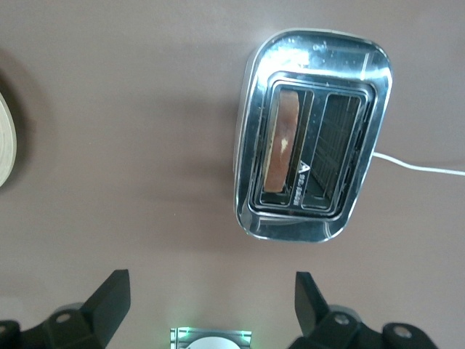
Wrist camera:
Query: What's nearer the fingertips, the toaster at (319, 43) or the bread at (282, 142)? Tell me briefly.
Result: Should be the bread.
